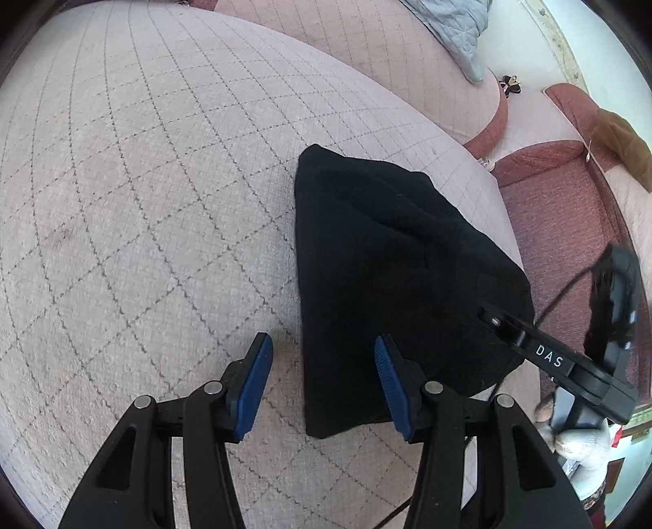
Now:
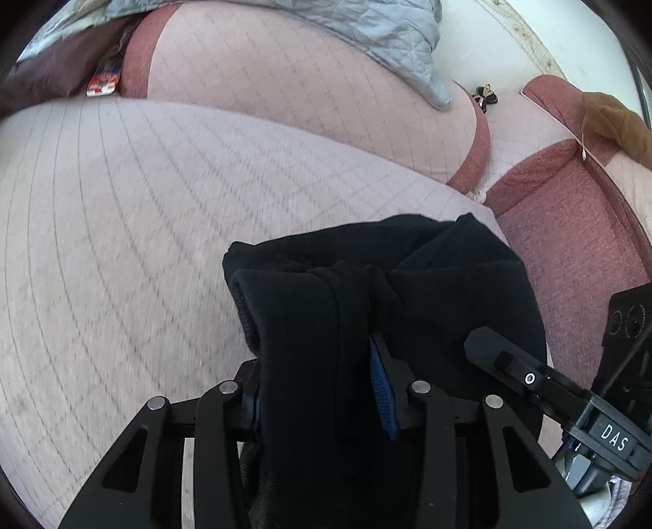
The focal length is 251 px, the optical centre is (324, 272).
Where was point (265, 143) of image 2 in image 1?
[335, 70]
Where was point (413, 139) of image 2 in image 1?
[444, 101]
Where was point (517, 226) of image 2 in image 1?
[516, 200]
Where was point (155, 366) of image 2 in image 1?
[266, 193]
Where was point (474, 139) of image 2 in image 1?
[494, 116]
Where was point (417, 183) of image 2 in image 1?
[442, 136]
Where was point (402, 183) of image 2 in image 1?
[433, 132]
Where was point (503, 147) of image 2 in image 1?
[517, 130]
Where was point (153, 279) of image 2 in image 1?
[263, 130]
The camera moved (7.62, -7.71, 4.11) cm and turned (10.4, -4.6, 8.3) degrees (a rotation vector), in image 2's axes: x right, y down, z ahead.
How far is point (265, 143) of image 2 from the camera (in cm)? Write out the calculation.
In image 1: (335, 70)
Lens distortion: too large to triangulate
Estimated depth ~ 28.5 cm
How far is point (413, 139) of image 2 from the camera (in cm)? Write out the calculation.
In image 1: (444, 101)
Lens distortion: too large to triangulate
Estimated depth ~ 40.8 cm
